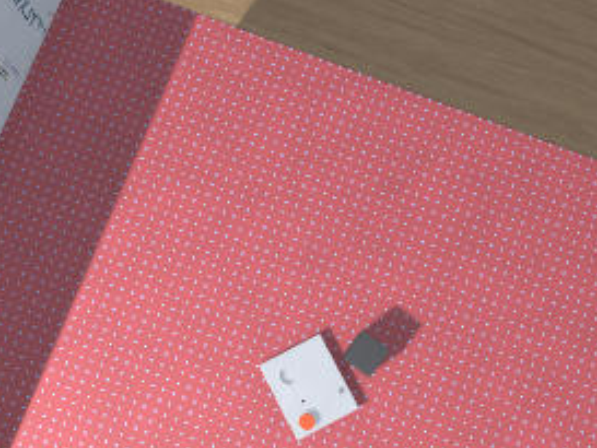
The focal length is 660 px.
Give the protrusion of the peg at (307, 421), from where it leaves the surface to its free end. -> 0.8cm
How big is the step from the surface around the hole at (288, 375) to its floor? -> 0.6cm
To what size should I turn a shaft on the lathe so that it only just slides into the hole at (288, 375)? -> 2.5cm
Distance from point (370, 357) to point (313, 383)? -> 9.4cm
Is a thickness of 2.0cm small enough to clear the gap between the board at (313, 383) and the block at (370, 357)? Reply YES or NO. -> NO
